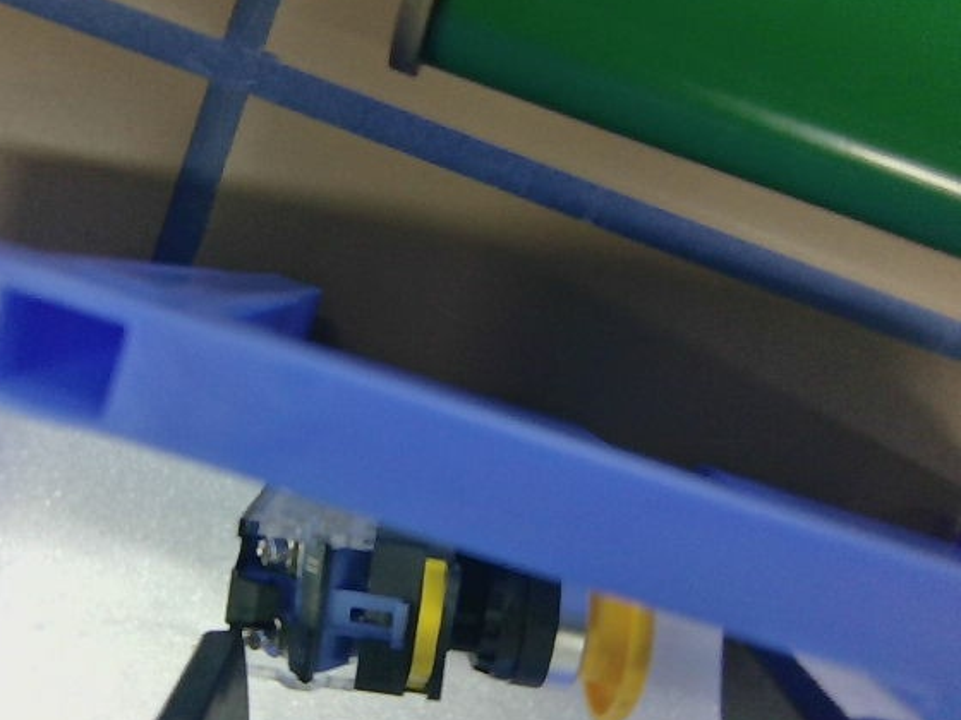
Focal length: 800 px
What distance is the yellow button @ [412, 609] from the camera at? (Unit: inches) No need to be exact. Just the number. 6
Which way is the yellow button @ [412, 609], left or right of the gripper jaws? left
